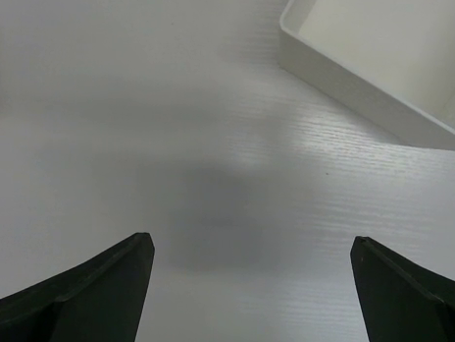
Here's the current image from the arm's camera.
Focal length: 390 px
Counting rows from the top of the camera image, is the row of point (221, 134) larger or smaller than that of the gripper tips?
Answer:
Smaller.
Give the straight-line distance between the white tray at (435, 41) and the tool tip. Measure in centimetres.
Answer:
21.5 centimetres.
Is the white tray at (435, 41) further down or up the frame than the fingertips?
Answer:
Up.
